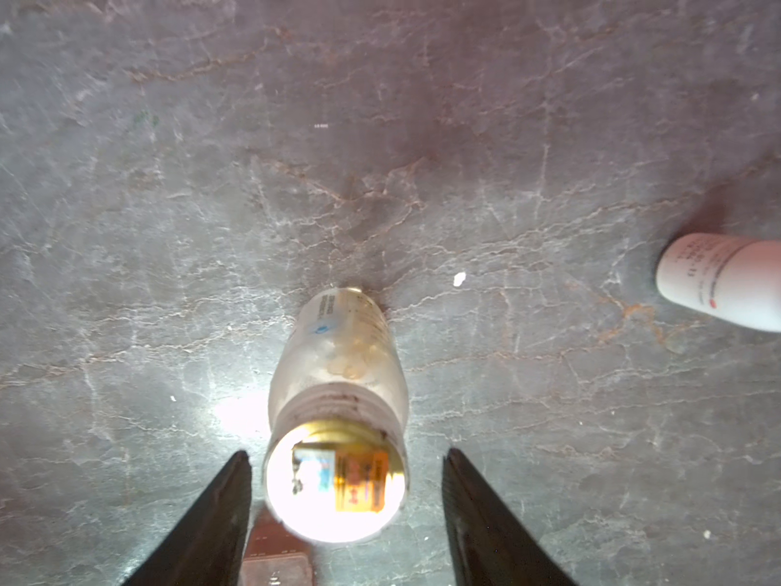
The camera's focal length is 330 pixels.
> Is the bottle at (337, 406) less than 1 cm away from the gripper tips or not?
No.
